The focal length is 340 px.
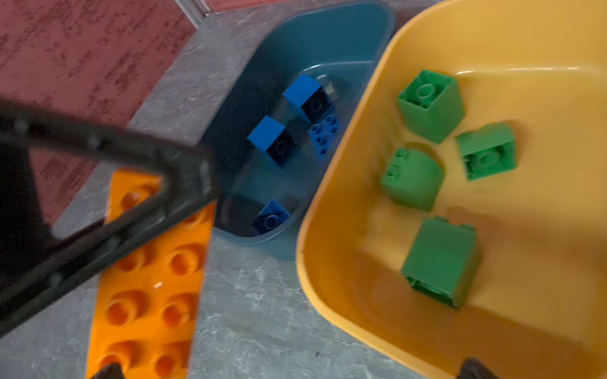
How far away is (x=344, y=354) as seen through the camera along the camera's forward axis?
0.239m

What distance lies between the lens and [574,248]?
0.674 feet

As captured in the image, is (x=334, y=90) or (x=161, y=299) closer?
(x=161, y=299)

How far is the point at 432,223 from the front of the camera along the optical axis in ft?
0.716

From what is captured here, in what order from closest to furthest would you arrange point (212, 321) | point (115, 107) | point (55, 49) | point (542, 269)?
point (542, 269)
point (212, 321)
point (55, 49)
point (115, 107)

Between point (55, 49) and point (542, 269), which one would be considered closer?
point (542, 269)

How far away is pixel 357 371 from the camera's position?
0.755ft

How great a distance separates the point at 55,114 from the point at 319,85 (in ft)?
0.941

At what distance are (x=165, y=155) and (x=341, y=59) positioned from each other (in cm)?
32.9

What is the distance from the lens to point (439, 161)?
0.898 ft

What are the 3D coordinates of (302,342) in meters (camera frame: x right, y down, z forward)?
(-0.001, 0.109, 0.257)

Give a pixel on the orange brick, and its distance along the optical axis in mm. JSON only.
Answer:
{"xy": [149, 300], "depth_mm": 102}

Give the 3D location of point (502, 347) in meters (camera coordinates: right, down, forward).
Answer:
(0.112, 0.084, 0.197)

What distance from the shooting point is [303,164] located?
1.129 ft

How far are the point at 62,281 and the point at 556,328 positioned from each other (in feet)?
0.759

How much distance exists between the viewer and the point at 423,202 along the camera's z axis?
0.254 m

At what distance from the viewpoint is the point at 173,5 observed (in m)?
0.701

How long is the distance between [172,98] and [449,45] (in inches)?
17.95
